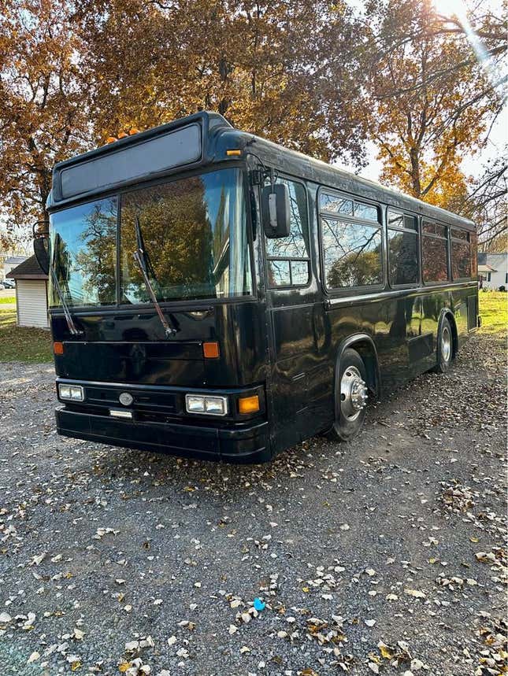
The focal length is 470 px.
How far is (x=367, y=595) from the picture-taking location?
282cm

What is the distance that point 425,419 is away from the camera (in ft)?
20.5

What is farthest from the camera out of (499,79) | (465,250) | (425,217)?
(499,79)

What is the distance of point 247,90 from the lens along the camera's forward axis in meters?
14.4

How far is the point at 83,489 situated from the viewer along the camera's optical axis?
14.6ft

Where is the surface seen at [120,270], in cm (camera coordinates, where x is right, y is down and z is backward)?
(-116, -59, -414)

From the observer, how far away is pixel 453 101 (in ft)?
57.9

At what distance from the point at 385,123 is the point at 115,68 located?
9.55 meters

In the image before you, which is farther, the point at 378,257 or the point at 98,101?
the point at 98,101

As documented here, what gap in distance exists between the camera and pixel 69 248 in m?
4.50

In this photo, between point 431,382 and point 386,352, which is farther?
point 431,382

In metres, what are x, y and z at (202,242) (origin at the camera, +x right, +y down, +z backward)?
(-0.40, -0.74, -3.70)

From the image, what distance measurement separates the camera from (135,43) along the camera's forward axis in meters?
12.0

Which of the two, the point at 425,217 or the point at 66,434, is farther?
the point at 425,217

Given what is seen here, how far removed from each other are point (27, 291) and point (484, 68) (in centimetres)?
2085

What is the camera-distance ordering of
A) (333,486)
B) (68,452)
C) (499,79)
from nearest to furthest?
(333,486) → (68,452) → (499,79)

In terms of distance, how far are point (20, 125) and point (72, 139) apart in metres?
1.93

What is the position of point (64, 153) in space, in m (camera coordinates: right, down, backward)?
(-6.37, -6.19, -15.91)

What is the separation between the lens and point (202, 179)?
12.2 feet

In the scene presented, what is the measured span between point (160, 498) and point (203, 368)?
4.36 ft

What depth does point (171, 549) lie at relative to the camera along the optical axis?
339cm

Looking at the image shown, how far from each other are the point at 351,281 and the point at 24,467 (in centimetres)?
407

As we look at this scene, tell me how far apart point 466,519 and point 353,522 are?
0.87 meters
